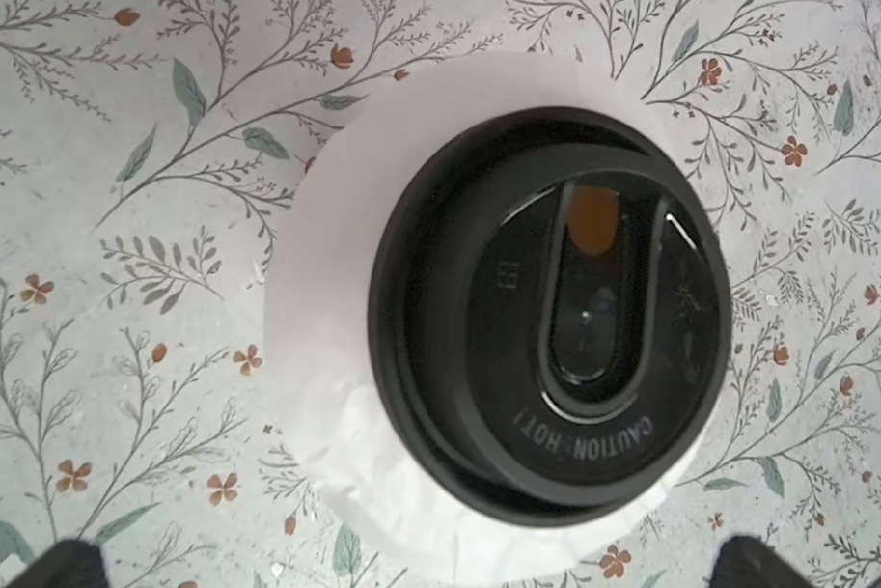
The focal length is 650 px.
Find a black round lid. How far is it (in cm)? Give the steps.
Pixel: (550, 261)
Edges: (381, 395), (714, 236)
Apparent span = √((714 - 381)² + (395 - 236)²) = 369 px
Real span ≈ 8.2 cm
Distance = focal length · real span / apparent span = 650 · 8.2 / 369 = 14.4 cm
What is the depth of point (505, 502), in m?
0.144
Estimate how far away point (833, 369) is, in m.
0.394
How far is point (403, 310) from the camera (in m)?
0.137
